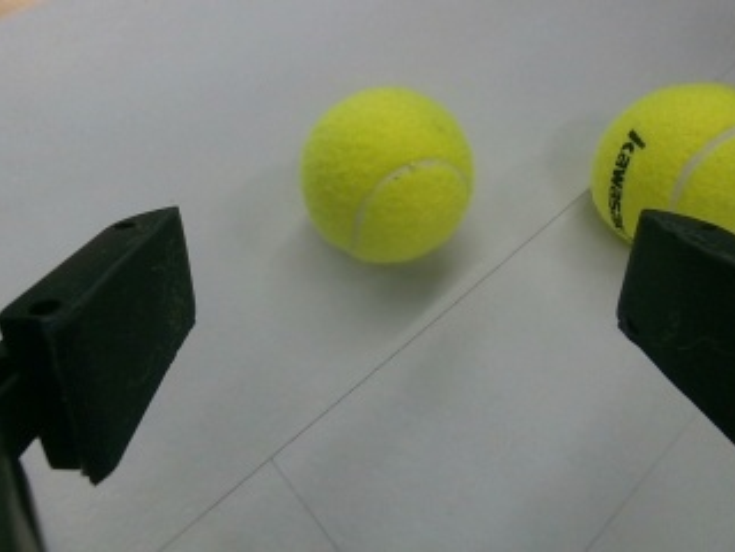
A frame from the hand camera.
From the viewpoint of this shot, is pixel (446, 520) under 200 millimeters away?
(a) Yes
(b) No
-> a
Tell me which of pixel (97, 194) and pixel (272, 369) sits nearer to the lens.
(a) pixel (97, 194)
(b) pixel (272, 369)
-> b
Need depth of pixel (568, 65) from the camera.
(a) 132 millimeters
(b) 276 millimeters
(c) 191 millimeters
(d) 399 millimeters
-> b
pixel (221, 33) vs pixel (72, 382), which is further away
(a) pixel (221, 33)
(b) pixel (72, 382)
-> a
How far does the camera sit from pixel (99, 97)?
(a) 735 millimeters
(b) 259 millimeters
(c) 437 millimeters
-> b
